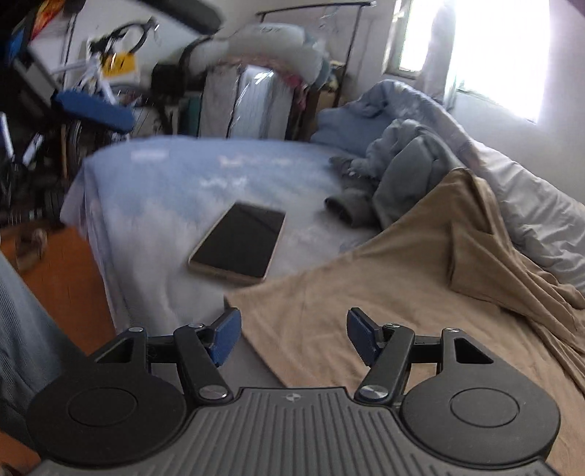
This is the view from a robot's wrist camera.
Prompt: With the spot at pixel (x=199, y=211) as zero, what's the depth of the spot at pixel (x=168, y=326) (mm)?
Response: approx. -159 mm

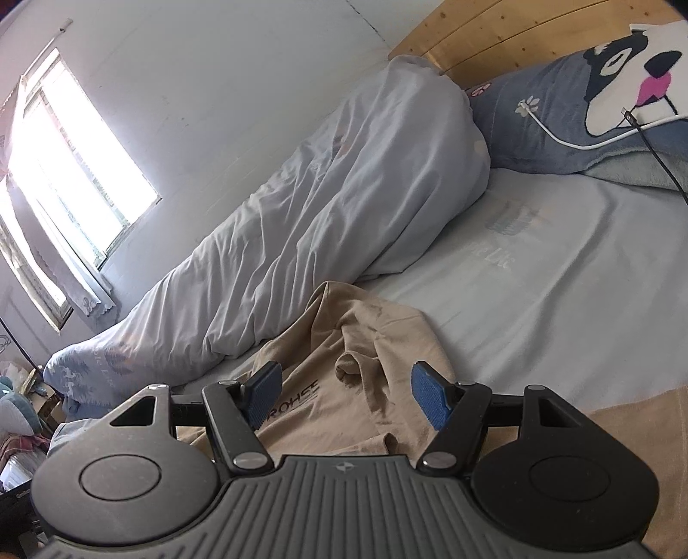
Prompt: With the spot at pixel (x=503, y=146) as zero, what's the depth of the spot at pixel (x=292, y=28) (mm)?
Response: approx. 462 mm

